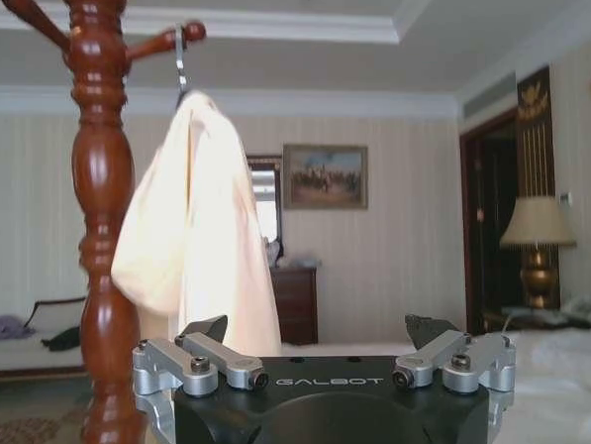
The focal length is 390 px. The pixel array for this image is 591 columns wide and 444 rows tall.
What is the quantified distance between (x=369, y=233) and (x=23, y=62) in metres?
3.172

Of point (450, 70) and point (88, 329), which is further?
point (450, 70)

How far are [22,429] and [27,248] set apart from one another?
163.5cm

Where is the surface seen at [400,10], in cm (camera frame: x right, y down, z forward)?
(71.6, -144.1, 267.9)

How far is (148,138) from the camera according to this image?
356.7 cm

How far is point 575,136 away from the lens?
2.518 metres

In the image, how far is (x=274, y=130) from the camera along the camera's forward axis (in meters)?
3.707

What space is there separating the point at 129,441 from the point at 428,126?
3904mm

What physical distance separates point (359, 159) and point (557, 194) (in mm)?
1680

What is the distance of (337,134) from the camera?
148.73 inches

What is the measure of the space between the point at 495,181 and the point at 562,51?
1.366 m

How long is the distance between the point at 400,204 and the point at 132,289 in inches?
140.12

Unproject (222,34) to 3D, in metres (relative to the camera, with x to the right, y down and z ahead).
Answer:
(-0.498, -1.275, 2.677)

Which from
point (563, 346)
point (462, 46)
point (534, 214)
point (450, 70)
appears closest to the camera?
point (563, 346)

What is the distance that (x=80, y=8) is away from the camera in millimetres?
531

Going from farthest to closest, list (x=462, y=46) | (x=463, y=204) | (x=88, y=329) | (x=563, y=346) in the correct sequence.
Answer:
(x=463, y=204) → (x=462, y=46) → (x=563, y=346) → (x=88, y=329)

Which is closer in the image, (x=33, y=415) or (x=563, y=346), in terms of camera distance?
(x=563, y=346)

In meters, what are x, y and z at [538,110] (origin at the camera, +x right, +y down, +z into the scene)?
(1.752, -0.804, 2.811)

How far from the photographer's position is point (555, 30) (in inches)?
105.33

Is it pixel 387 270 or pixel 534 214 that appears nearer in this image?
pixel 534 214

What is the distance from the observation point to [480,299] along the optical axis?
12.088ft

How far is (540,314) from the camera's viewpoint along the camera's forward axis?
231.4 cm

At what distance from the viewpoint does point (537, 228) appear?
95.74 inches
